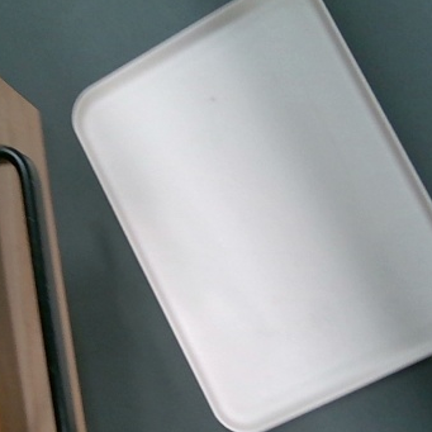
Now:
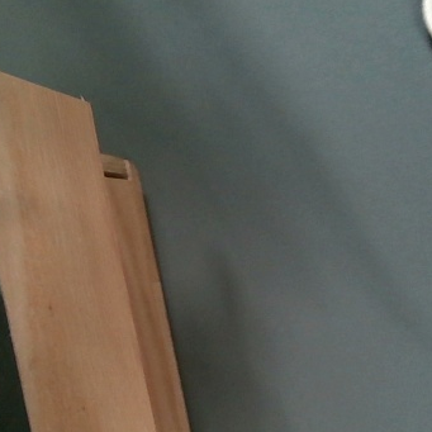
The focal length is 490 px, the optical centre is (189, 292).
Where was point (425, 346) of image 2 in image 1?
[70, 323]
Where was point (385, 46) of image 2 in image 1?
[52, 138]
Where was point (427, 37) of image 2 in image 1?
[74, 137]
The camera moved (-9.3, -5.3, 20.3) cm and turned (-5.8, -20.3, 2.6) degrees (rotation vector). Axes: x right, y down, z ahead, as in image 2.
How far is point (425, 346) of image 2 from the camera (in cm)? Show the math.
In image 1: (70, 323)
Lens distortion: small
Corrected for the turn = (70, 323) rotated by (5.8, 20.3, -2.6) degrees = (247, 274)
Parallax in x = 247 - 425 = -178 px
Pixels from centre = 247 - 189 = 58 px
Depth = (focal length × move right - pixels from centre × move ahead) / parallax = (490 × (-9.3) - 58 × 20.3) / (-178) = (-4557 - 1177.4) / (-178) = -5734.4 / (-178) = 32.2 cm
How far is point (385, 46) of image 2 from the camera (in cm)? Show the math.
In image 1: (52, 138)
Lens distortion: small
Corrected for the turn = (52, 138) rotated by (5.8, 20.3, -2.6) degrees = (220, 91)
Parallax in x = 220 - 385 = -165 px
Pixels from centre = 220 - 189 = 31 px
Depth = (focal length × move right - pixels from centre × move ahead) / parallax = (490 × (-9.3) - 31 × 20.3) / (-165) = (-4557 - 629.3) / (-165) = -5186.3 / (-165) = 31.4 cm
